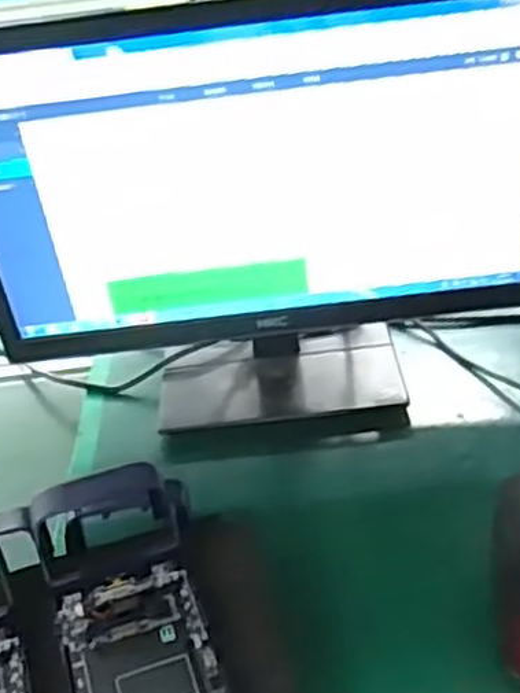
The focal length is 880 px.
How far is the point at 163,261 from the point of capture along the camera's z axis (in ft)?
2.25

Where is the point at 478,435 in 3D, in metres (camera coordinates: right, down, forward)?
(0.171, 0.069, 0.692)

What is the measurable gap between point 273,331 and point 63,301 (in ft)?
0.56

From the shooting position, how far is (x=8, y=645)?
1.615 ft

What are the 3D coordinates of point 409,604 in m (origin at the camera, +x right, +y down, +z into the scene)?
(0.092, 0.158, 0.543)

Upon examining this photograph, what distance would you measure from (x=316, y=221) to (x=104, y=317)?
187 millimetres

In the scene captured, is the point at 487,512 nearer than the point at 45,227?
Yes

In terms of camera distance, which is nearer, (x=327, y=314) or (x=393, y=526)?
(x=393, y=526)

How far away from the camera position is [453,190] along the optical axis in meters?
0.66

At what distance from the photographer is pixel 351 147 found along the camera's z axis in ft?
2.11

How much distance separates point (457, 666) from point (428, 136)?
0.36 metres

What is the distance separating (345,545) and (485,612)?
0.318 feet

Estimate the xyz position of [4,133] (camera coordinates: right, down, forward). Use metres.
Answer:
(-0.177, -0.148, 0.609)

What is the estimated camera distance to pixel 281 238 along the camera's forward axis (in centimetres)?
68.2

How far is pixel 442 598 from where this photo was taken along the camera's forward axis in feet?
1.78

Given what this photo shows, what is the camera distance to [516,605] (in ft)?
1.76

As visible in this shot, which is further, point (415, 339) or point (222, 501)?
point (415, 339)

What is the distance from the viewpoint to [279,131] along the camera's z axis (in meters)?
0.63

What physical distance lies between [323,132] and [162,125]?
0.12 meters

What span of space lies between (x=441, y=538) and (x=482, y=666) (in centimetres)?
9.0

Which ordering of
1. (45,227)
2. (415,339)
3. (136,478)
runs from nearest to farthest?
1. (136,478)
2. (45,227)
3. (415,339)

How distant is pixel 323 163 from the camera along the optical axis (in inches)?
25.57

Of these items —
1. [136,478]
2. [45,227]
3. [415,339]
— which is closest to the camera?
[136,478]
